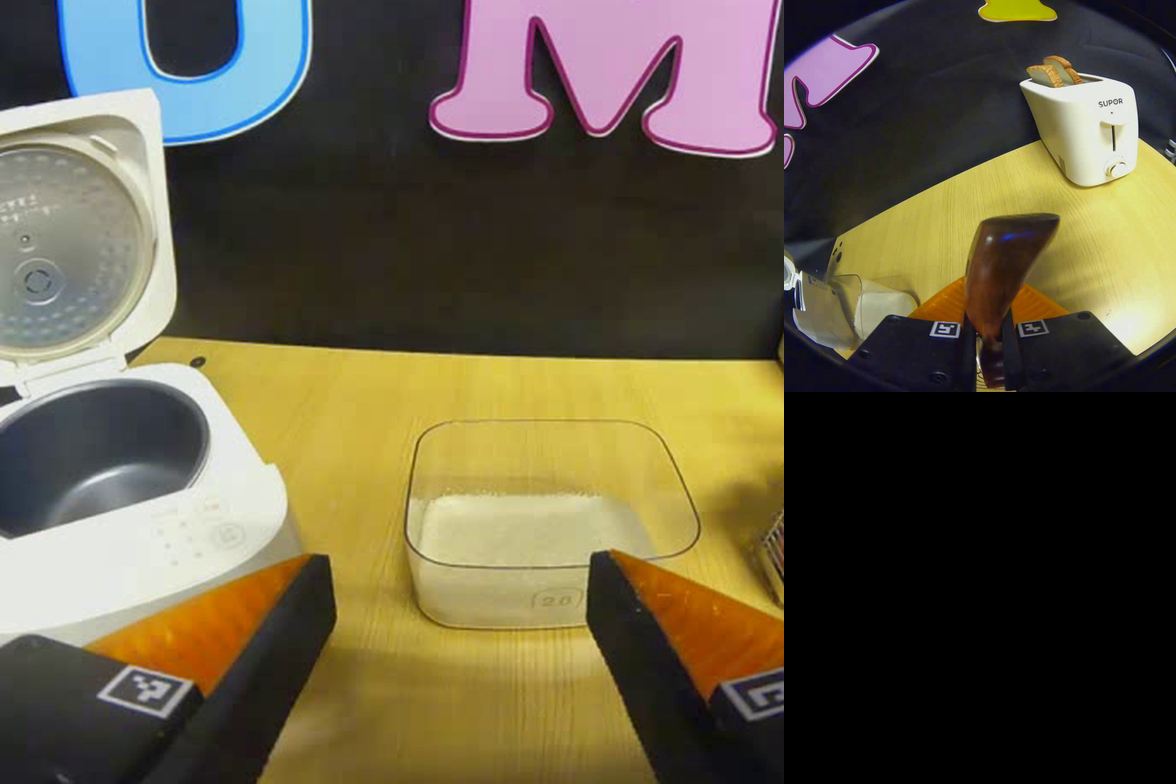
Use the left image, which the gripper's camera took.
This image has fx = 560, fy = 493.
**Question:** So how far away from us is the point at (x=115, y=347) in this picture?
**Answer:** 44.8 centimetres

**Question:** What's the distance to the point at (x=590, y=144) from the camera position?
**Answer:** 45.3 centimetres

**Question:** Is the distance from the camera to the point at (x=302, y=86) smaller than the distance from the camera to the point at (x=365, y=327)?
**Answer:** Yes

